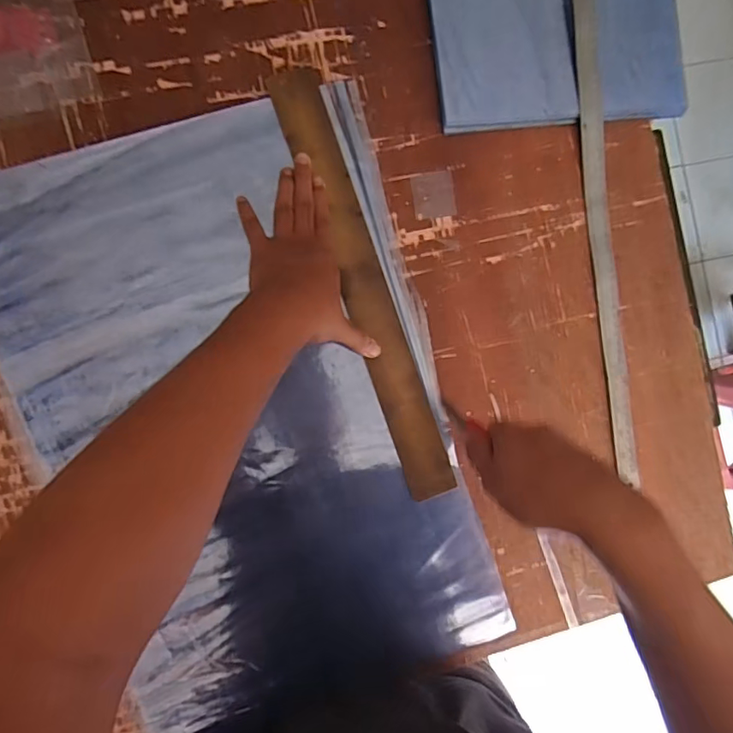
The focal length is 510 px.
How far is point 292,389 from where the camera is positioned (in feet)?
1.667

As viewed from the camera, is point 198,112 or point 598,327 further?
point 598,327

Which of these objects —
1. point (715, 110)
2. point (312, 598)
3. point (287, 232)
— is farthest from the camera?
point (715, 110)

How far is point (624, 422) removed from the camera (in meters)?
0.558

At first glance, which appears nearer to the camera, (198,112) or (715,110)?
(198,112)

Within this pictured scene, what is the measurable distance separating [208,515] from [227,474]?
0.082 ft

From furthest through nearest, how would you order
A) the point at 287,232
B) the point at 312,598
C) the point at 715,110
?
the point at 715,110 → the point at 312,598 → the point at 287,232

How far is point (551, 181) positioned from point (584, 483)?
357 mm

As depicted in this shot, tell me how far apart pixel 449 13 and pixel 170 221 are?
351 mm

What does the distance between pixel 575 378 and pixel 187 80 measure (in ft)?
1.638

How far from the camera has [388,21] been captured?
0.521 meters

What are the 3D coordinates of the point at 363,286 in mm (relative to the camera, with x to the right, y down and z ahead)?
(-3, -80, 506)

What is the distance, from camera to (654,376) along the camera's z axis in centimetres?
56.5

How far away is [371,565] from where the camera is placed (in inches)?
20.74

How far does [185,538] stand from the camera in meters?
0.267

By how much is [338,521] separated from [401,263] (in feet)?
0.900

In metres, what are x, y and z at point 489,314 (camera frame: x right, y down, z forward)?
(0.130, -0.055, 0.537)

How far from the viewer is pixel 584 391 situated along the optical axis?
0.555m

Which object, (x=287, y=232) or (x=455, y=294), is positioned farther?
(x=455, y=294)

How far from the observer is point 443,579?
1.738ft

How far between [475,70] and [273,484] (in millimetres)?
471

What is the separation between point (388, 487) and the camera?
1.697 ft

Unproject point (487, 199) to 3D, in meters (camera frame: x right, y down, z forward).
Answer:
(0.128, -0.176, 0.536)
